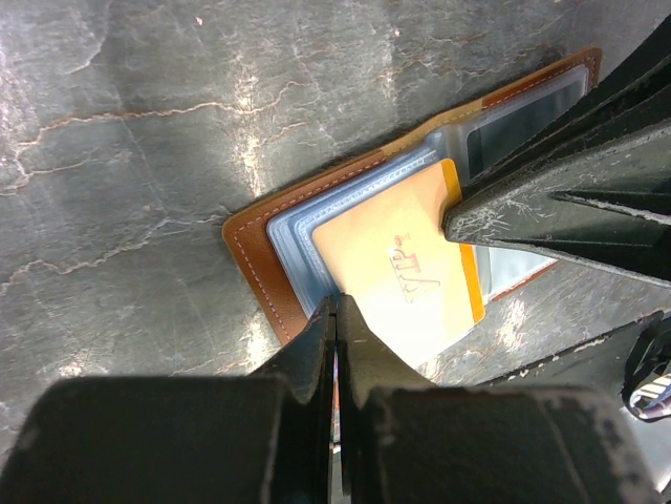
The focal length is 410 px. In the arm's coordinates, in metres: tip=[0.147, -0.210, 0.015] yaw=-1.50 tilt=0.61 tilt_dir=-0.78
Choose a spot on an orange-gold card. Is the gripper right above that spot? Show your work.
Orange-gold card: at (411, 280)
Where the gripper would land: (323, 293)
Gap right in the image ≈ 0.031 m
Gap up in the image ≈ 0.004 m
Image right, in the arm's axes = (cos(yaw), sin(yaw)) = (cos(-1.50), sin(-1.50)) = (0.071, -0.997)
Image up, in the arm's axes = (-sin(yaw), cos(yaw)) = (0.997, 0.071)
Move = gap right × image right + gap up × image up = 0.031 × (0.071, -0.997) + 0.004 × (0.997, 0.071) = (0.006, -0.031) m
Target = tip + move = (0.147, -0.210) + (0.006, -0.031) = (0.153, -0.241) m
Distance to move = √(0.006² + (-0.031)²) = 0.032 m
Lined up (within 0.02 m)? 0.032 ≥ 0.02, so no
